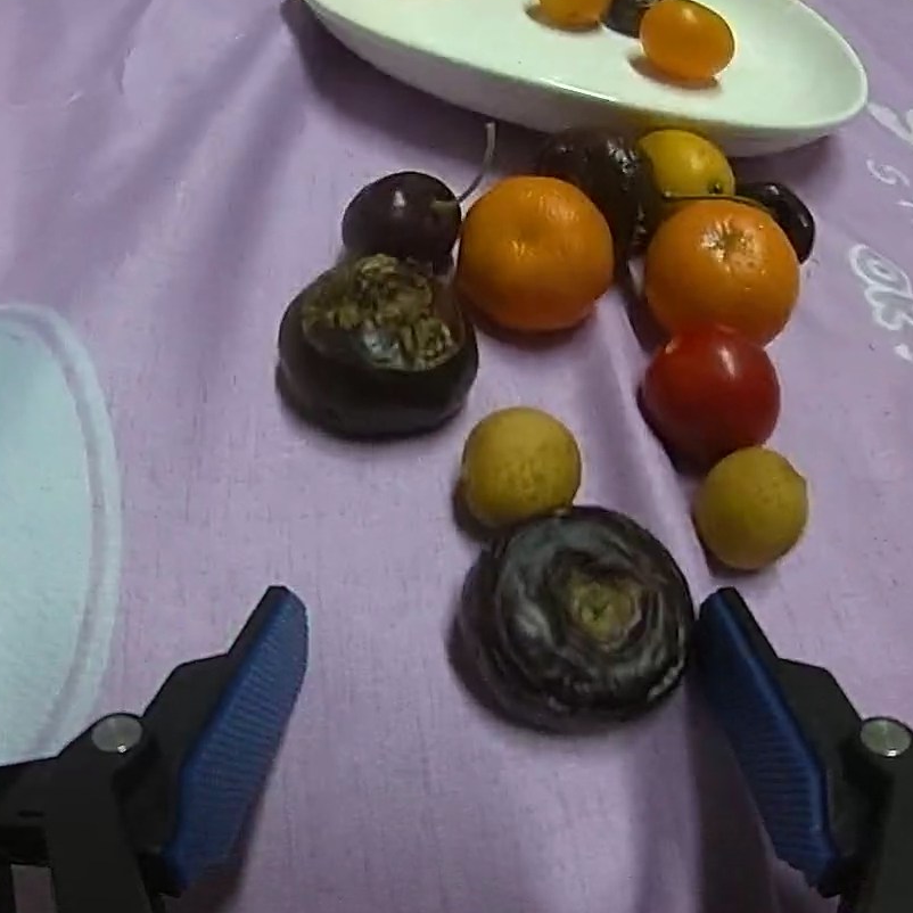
Of the pair the white plate and the orange fruit @ x=534, y=265, the one farther out is the white plate.
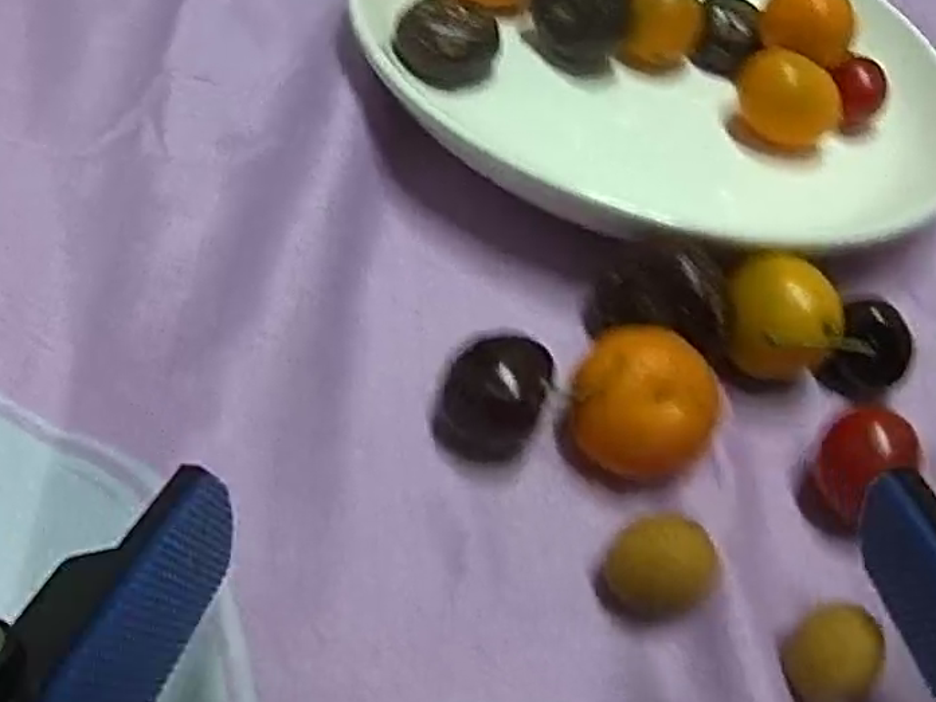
Of the pair the orange @ x=643, y=416 and the white plate, the one farther out is the white plate.
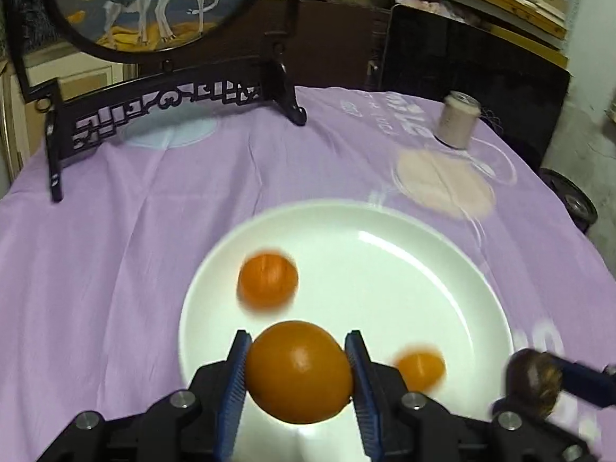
Of the pair the orange fruit @ x=298, y=377 and the white plate, the one farther out is the white plate.
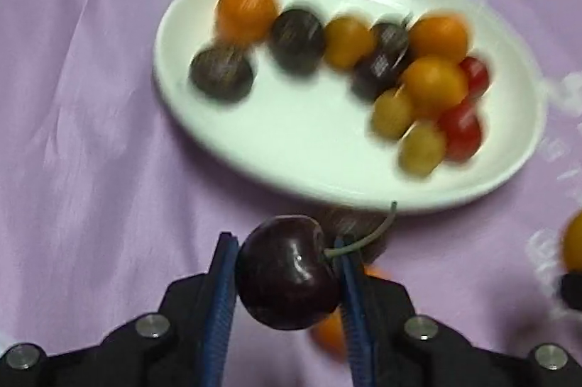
Of the pair the dark cherry @ x=286, y=277 and the dark wrinkled fruit @ x=219, y=69, the one farther out is the dark wrinkled fruit.
